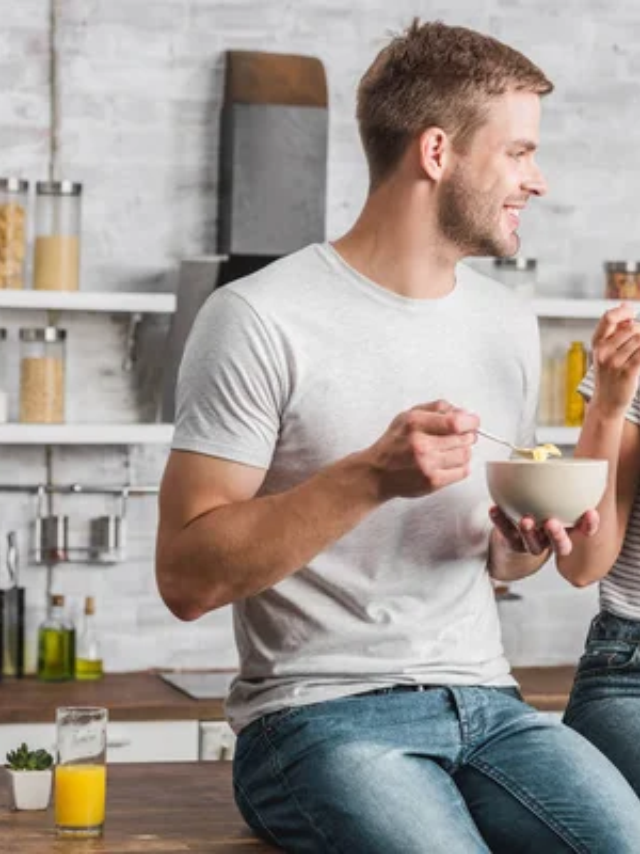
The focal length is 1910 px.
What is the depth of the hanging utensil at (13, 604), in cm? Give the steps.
Opposite edges: (14, 531), (13, 677)
Actual span ≈ 35.3 cm
Span in the image = √((14 - 13)² + (677 - 531)²) = 146 px
Distance from the camera = focal length × actual span / span in the image = 1910 × 35.3 / 146 = 461.8 cm
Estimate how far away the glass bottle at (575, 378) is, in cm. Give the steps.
Opposite edges: (577, 340), (572, 426)
Actual span ≈ 22.2 cm
Span in the image = √((577 - 572)² + (426 - 340)²) = 86 px
Distance from the camera = focal length × actual span / span in the image = 1910 × 22.2 / 86 = 493.0 cm
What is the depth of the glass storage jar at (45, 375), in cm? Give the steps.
Opposite edges: (42, 326), (42, 424)
Actual span ≈ 23.3 cm
Span in the image = 424 - 326 = 98 px
Distance from the camera = focal length × actual span / span in the image = 1910 × 23.3 / 98 = 454.1 cm
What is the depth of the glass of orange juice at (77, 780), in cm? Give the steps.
Opposite edges: (81, 706), (79, 836)
Actual span ≈ 16.3 cm
Span in the image = √((81 - 79)² + (836 - 706)²) = 130 px
Distance from the camera = focal length × actual span / span in the image = 1910 × 16.3 / 130 = 239.5 cm
